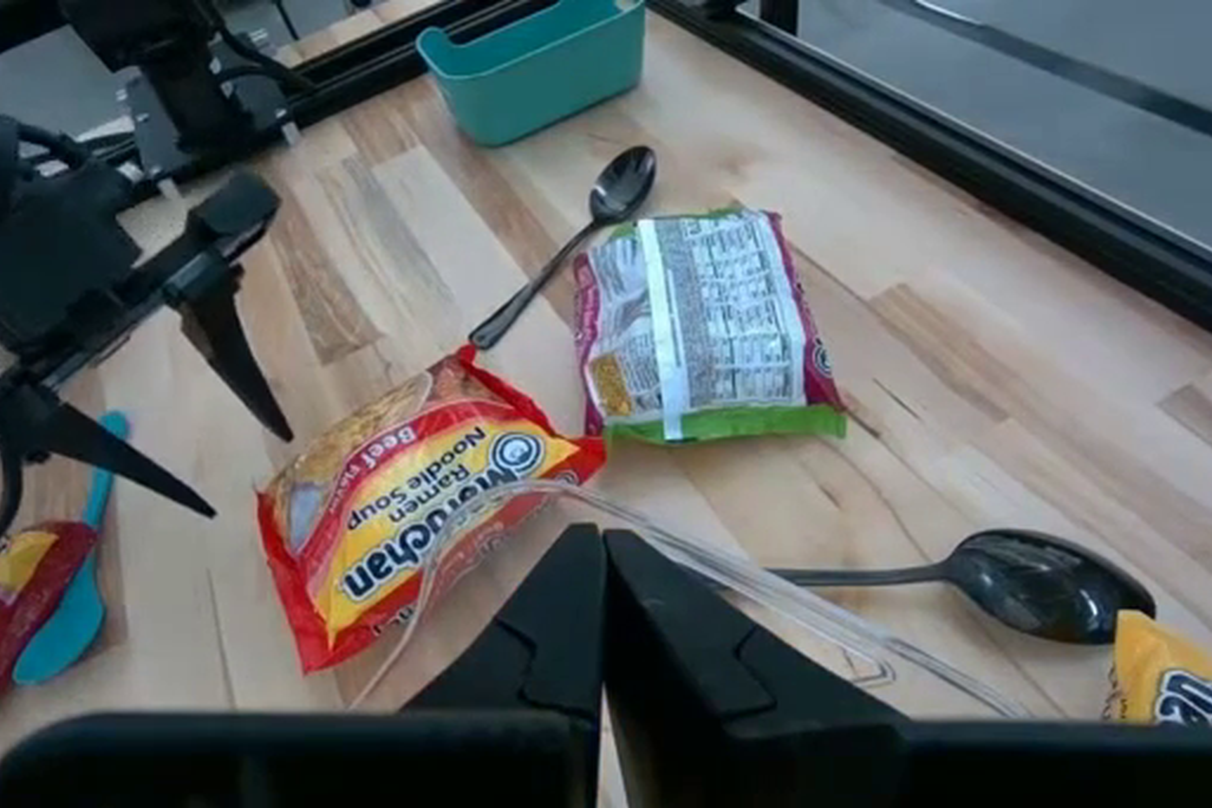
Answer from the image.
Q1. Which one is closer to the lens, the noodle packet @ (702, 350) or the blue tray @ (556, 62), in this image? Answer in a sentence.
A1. Comparing how far the noodle packet @ (702, 350) and the blue tray @ (556, 62) are from the camera, the nearer is the noodle packet.

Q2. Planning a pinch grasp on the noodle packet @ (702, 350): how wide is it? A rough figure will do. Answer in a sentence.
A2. The width of the noodle packet @ (702, 350) is 11 centimeters.

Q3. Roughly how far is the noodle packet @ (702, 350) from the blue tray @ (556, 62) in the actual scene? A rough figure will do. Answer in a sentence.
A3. The segment joining the noodle packet @ (702, 350) and the blue tray @ (556, 62) has a length of 29 centimeters.

